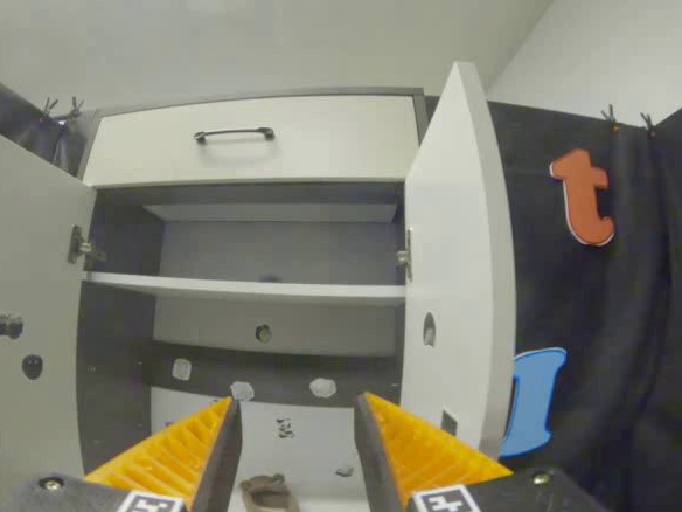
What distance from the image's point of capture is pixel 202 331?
727 millimetres

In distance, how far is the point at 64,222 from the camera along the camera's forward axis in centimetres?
41.9

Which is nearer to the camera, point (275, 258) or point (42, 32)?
point (275, 258)

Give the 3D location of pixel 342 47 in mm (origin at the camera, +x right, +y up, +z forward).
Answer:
(52, 1478, 2022)

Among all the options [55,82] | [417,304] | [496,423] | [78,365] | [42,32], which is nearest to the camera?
[496,423]

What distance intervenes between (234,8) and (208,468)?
2.24 meters

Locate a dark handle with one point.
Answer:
(234, 132)

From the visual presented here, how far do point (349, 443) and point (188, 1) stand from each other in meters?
2.25

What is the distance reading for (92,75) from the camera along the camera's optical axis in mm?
1793

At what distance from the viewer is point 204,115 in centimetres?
51.3

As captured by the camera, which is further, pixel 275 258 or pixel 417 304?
pixel 275 258

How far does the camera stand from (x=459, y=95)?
0.792 ft

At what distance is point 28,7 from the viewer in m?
1.03

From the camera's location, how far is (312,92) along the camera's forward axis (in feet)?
1.72

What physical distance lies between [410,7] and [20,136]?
2.07 metres

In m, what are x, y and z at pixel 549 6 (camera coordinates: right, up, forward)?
(1.324, 1.635, 1.505)

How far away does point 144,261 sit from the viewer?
26.07 inches

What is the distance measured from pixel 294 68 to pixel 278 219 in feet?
6.42
